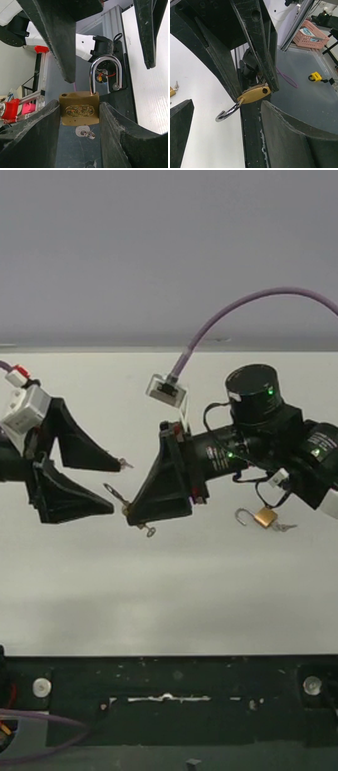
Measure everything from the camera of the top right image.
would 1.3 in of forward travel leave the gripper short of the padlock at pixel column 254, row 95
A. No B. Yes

A. No

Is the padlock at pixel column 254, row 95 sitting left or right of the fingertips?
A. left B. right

B. right

